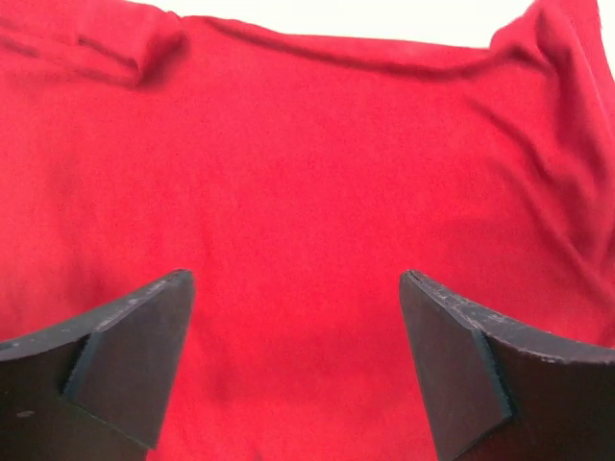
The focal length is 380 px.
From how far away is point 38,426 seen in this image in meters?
0.068

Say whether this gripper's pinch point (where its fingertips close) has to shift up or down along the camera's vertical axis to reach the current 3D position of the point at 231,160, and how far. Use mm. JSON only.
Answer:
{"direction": "up", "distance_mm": 71}

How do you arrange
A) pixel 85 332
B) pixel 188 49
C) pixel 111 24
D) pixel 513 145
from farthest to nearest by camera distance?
pixel 513 145
pixel 188 49
pixel 111 24
pixel 85 332

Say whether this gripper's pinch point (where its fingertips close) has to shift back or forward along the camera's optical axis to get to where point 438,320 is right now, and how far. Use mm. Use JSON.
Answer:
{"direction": "back", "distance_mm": 44}

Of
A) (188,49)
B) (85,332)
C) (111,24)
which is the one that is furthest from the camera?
(188,49)

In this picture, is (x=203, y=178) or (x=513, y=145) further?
(x=513, y=145)

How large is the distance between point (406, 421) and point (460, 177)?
0.185 meters

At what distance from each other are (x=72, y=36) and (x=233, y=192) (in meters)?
0.155

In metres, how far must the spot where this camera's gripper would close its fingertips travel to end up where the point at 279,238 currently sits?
0.121

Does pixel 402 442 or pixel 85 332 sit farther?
pixel 402 442

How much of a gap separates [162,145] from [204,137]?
0.096 feet

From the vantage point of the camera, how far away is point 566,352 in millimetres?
66

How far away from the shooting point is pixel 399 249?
0.913ft

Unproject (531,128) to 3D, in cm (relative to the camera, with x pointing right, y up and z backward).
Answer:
(17.9, 8.7, -30.0)

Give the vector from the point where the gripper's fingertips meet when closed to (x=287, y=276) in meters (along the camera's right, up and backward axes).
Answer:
(-0.010, -0.012, -0.117)

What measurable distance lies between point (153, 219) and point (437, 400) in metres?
0.218

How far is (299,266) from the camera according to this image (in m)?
0.268

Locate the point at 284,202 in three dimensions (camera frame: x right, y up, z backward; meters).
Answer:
(-0.018, 0.025, -0.273)

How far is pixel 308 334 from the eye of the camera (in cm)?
26.3

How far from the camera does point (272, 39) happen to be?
0.929ft

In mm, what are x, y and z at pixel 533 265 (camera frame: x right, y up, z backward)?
(172, -23, -288)

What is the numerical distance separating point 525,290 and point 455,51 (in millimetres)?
194

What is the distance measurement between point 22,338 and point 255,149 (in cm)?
21.2

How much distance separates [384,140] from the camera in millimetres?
287

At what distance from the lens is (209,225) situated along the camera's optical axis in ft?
0.864

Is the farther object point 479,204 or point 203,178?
point 479,204

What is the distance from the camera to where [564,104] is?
303 millimetres
